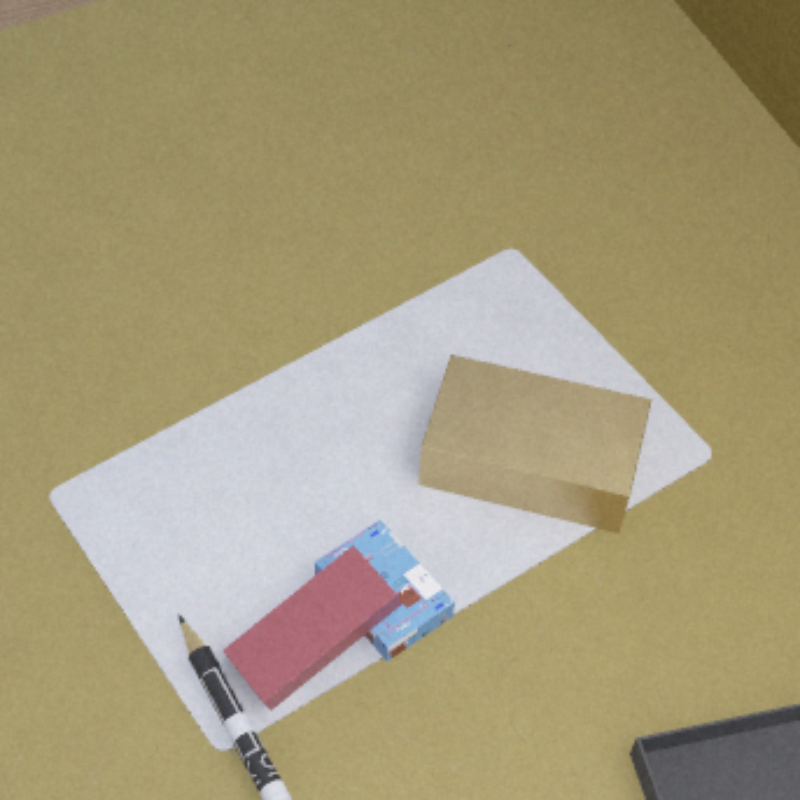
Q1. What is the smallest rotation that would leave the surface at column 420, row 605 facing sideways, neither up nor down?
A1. approximately 89°

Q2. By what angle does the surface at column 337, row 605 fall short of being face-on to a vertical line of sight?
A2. approximately 14°

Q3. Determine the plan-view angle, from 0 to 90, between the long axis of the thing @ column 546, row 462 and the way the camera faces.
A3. approximately 77°

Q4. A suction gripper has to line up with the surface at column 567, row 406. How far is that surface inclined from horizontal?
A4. approximately 0°

